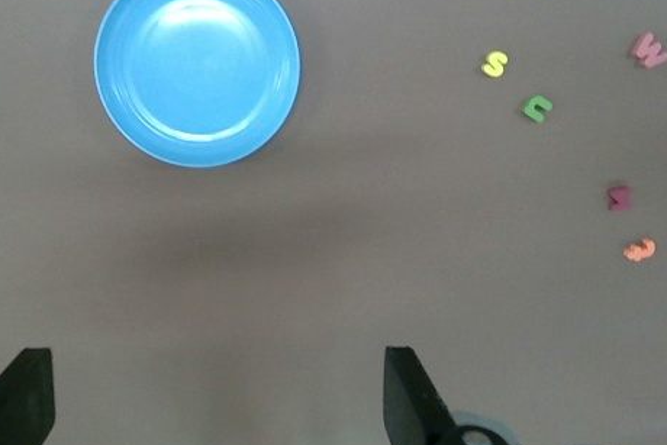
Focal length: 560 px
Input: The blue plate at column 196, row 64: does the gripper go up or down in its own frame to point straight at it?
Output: It's up.
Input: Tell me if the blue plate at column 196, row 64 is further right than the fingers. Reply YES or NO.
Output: NO
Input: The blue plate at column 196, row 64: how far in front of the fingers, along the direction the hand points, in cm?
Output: About 40.5 cm along the axis.
